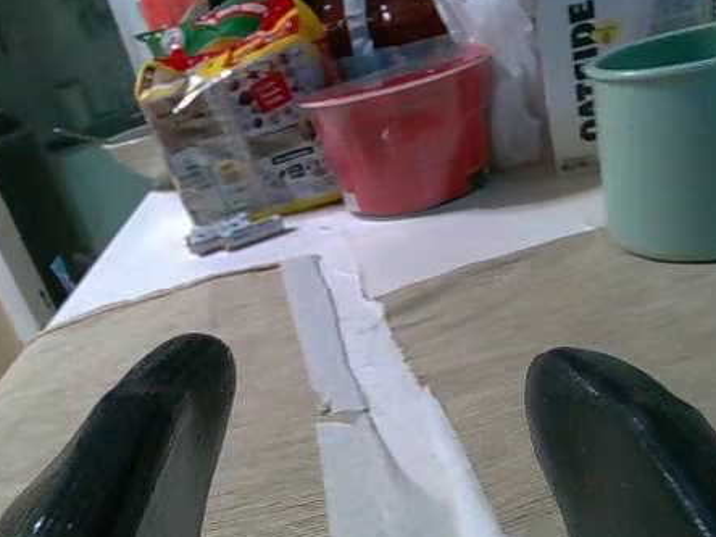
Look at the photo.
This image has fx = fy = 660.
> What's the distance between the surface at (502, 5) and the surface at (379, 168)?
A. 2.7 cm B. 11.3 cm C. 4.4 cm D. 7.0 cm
B.
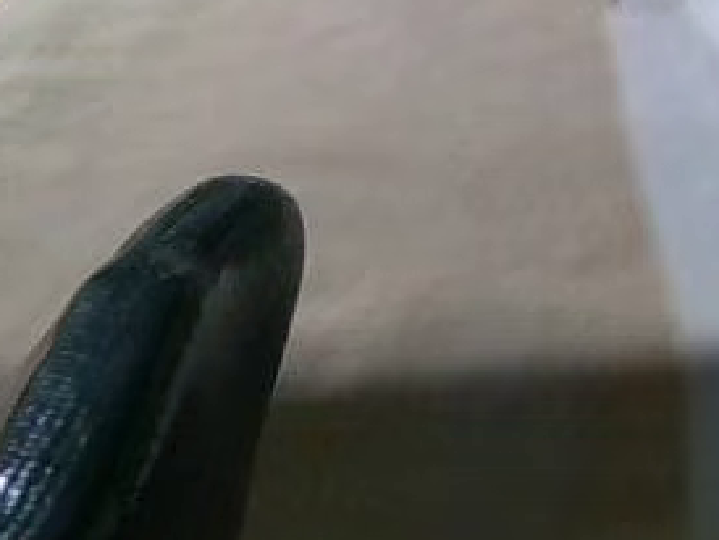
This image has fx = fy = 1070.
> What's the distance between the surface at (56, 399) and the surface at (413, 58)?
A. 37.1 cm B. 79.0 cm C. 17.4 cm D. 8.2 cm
C.
